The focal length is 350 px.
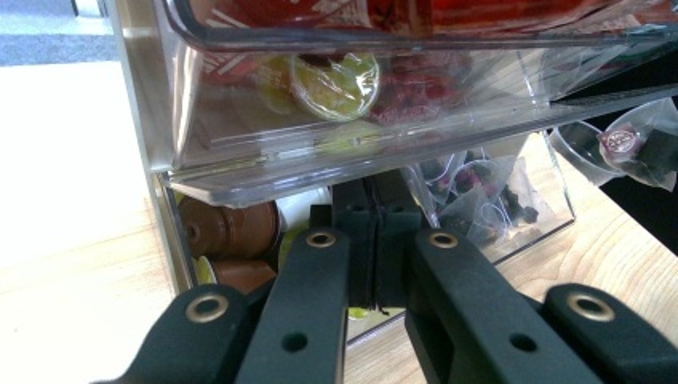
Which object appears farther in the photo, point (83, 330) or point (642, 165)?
point (642, 165)

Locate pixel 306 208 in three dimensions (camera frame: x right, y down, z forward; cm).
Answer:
(-1.8, 0.9, 19.0)

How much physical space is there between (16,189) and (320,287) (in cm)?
27.3

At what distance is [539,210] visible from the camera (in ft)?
0.86

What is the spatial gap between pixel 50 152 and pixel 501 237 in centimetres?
33.1

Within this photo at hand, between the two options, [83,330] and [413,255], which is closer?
[413,255]

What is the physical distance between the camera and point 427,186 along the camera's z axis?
23.6cm

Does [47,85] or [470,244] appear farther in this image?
[47,85]

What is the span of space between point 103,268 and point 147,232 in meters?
0.03

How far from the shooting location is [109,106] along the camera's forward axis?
0.30m

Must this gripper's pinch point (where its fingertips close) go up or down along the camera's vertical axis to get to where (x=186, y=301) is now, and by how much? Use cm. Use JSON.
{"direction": "down", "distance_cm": 1.7}

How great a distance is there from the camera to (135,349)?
0.20 meters

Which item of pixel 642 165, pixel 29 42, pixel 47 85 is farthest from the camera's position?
pixel 29 42

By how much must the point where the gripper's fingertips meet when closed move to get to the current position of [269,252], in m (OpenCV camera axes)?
(-0.045, 0.028, 0.066)

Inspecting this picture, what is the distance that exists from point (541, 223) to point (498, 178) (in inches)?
1.74

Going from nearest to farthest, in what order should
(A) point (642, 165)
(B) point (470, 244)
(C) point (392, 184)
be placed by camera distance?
1. (B) point (470, 244)
2. (C) point (392, 184)
3. (A) point (642, 165)

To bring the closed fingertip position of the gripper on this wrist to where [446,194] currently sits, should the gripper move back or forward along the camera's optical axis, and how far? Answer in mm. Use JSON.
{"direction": "forward", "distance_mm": 133}

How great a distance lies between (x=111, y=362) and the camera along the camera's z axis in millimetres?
189

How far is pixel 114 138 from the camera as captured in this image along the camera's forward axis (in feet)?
0.91

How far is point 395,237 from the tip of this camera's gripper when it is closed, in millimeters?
26

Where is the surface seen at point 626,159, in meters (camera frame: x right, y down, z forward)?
(0.197, -0.023, 0.237)

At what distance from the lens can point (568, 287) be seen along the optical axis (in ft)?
0.21

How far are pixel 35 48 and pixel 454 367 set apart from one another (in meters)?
1.63

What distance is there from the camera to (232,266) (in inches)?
6.04

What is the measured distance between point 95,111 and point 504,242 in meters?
0.34

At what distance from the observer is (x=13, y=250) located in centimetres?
20.9

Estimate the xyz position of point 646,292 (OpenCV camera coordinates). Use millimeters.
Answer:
(303, 98, 339)
